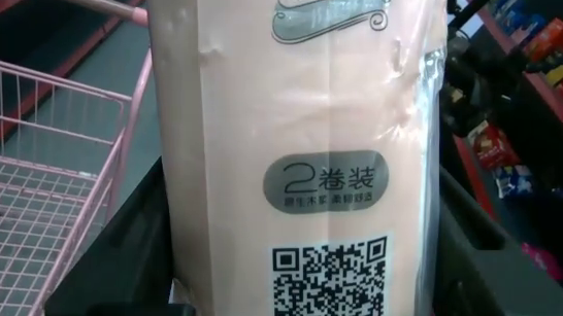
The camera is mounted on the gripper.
closest to cam between the spot at pixel [542, 182] and the spot at pixel [467, 62]? Tell me briefly.
=> That would be the spot at pixel [467, 62].
The spot at pixel [520, 109] — depth? Tell me briefly.
=> It's 1.25 m away.
What's the range from the camera to the spot at pixel [54, 57]? Tell me briefly.
=> The depth is 1.39 m.
